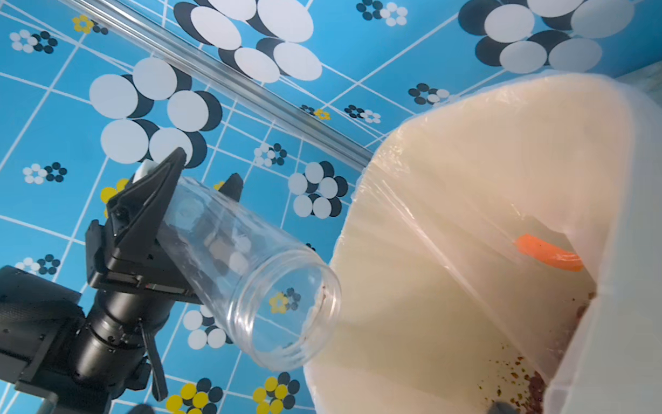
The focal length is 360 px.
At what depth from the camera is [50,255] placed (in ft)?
1.950

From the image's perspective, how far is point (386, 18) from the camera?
0.518m

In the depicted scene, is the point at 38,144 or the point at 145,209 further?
the point at 38,144

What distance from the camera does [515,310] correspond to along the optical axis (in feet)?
1.135

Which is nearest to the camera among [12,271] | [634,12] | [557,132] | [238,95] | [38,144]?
[557,132]

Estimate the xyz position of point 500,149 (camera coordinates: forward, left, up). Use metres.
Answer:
(0.251, -0.112, 0.035)

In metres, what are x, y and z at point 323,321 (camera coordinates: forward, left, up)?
(0.177, 0.004, -0.053)

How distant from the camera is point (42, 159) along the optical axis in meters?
0.598

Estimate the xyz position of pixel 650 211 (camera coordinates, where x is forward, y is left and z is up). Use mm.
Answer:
(133, -111, -2)

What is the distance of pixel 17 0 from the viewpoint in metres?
0.597

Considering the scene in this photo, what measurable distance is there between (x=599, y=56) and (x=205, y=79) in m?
0.648

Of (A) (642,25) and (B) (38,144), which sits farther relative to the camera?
(B) (38,144)

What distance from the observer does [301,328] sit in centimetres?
17.5

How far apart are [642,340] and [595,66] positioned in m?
0.476

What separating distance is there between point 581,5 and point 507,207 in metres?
0.277

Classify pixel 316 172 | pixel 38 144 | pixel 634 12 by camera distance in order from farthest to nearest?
pixel 316 172 > pixel 38 144 > pixel 634 12

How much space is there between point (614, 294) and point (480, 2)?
0.429 m

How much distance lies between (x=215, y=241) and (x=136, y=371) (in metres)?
0.198

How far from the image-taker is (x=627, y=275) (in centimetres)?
12.7

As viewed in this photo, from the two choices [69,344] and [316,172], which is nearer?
[69,344]

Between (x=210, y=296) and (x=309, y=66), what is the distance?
55.5 cm

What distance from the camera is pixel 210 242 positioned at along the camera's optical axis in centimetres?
20.7

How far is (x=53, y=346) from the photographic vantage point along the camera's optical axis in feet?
0.899
